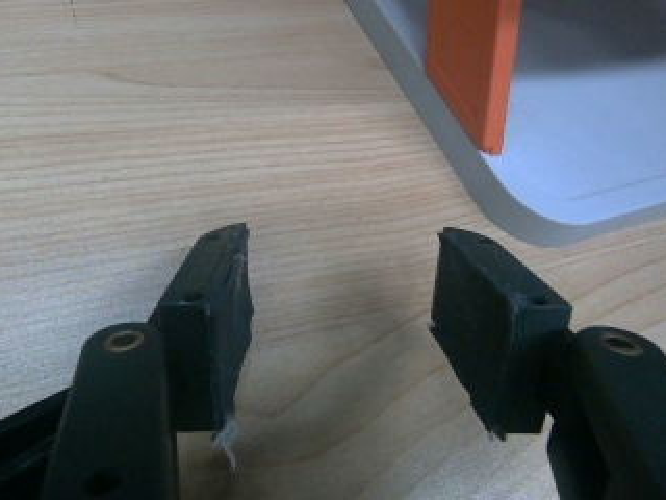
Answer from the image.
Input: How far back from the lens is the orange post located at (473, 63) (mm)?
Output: It's roughly 135 mm from the lens.
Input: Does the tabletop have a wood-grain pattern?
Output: Yes, it does.
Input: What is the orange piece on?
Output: A pale, round-cornered tray or board
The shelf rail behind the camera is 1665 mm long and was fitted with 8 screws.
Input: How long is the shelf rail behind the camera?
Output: The shelf rail is 1665 mm long.
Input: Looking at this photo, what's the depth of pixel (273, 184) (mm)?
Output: Close to 129 mm.
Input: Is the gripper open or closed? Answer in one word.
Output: Open
